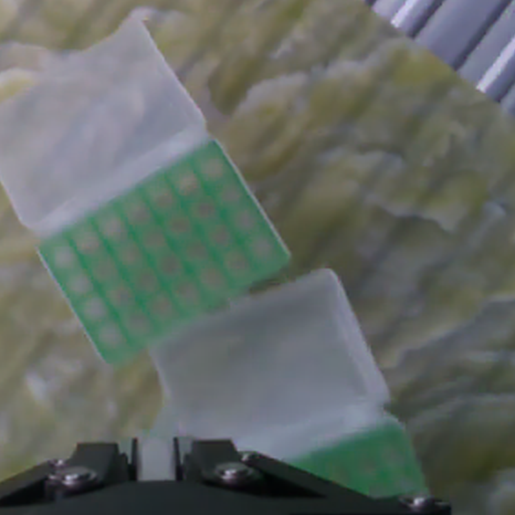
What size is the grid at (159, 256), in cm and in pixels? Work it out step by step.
Physical size: about 12.2 cm
Opposite edges: (74, 308), (254, 200)
Size in pixels = sqrt((254 - 74)^2 + (308 - 200)^2) = 210 px
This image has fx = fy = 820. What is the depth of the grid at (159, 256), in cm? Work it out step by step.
Depth = focal length * physical size / size in pixels = 820 * 12.2 / 210 = 47.6 cm
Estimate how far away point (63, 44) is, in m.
0.607
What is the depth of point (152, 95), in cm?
60.4
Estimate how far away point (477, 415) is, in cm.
62.7
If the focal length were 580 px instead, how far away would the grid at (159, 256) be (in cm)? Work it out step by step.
Depth = focal length * physical size / size in pixels = 580 * 12.2 / 210 = 33.7 cm
